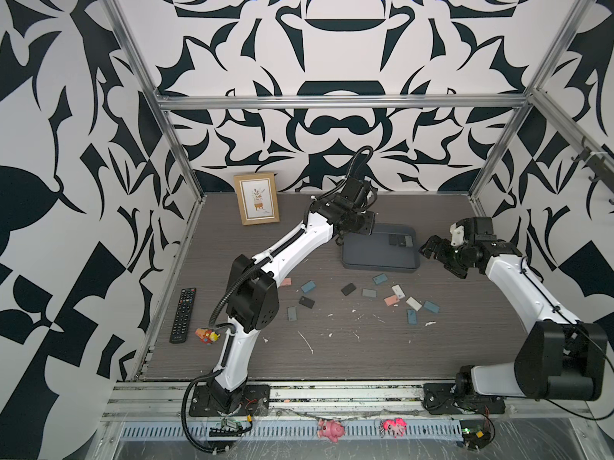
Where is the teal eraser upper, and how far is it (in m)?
(378, 278), 0.976 m
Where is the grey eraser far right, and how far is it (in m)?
(428, 305), 0.918 m
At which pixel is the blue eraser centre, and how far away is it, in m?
(412, 316), 0.894 m
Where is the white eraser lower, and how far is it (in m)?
(414, 303), 0.922 m
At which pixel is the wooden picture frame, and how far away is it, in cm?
(258, 199), 108.0 cm
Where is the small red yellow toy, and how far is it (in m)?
(207, 336), 0.826 m
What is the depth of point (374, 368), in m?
0.809
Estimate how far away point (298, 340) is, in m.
0.860
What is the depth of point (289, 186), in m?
1.240
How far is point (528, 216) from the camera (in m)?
0.955
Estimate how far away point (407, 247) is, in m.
1.059
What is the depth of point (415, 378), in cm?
79.4
